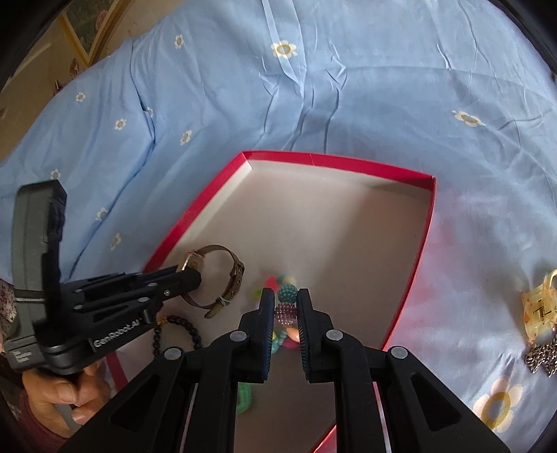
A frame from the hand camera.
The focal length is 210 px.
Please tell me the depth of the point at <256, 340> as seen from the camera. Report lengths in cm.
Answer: I'd say 7.7 cm.
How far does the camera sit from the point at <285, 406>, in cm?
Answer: Roughly 10.3 cm.
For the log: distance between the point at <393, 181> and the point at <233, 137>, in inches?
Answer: It's about 12.9 in.
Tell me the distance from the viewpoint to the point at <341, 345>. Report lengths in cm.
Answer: Around 7.0 cm.
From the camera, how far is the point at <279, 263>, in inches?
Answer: I'd estimate 6.6 in.
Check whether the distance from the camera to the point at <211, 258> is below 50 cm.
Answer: yep
